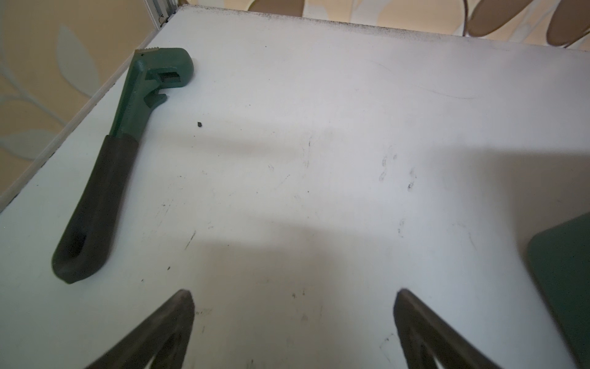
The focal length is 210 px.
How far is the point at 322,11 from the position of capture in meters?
0.336

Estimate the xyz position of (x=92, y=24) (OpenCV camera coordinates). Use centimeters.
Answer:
(-25.8, -19.2, 26.3)

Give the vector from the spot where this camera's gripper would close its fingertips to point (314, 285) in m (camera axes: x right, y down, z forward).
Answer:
(0.014, 0.013, 0.044)

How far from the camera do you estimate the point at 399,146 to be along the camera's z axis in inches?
7.90

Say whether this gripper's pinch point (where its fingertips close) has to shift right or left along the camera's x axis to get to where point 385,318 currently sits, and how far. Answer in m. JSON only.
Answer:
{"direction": "right", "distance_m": 0.058}

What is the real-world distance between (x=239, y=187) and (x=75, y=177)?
0.137 meters

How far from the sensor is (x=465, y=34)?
0.336 metres

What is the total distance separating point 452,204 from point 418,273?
0.068 metres

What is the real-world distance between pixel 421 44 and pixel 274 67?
22.0 cm

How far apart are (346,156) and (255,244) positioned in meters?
0.109

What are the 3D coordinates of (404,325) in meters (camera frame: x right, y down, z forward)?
(0.046, 0.055, 0.085)

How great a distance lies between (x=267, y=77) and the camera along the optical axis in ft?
0.809

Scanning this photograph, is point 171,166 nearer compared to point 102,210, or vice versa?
point 102,210

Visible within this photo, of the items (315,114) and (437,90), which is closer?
(315,114)

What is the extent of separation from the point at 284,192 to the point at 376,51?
0.246 m

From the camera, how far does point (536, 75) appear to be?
0.898 feet

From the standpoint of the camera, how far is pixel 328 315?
13.0 cm

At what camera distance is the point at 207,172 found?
0.580 feet

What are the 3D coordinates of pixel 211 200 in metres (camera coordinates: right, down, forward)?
(-0.066, 0.012, 0.165)

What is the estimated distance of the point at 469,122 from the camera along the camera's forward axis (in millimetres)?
222

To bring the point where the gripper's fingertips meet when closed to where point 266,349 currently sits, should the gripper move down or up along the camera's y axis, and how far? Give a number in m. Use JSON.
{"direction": "down", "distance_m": 0.040}

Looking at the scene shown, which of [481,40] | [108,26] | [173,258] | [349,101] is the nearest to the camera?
[173,258]

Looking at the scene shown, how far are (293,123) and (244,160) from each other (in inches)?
2.50

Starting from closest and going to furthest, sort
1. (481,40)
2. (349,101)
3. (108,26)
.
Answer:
(349,101), (108,26), (481,40)

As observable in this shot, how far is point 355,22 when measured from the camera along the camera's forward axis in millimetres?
339

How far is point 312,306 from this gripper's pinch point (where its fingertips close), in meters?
0.046

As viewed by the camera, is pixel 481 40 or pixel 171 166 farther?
pixel 481 40
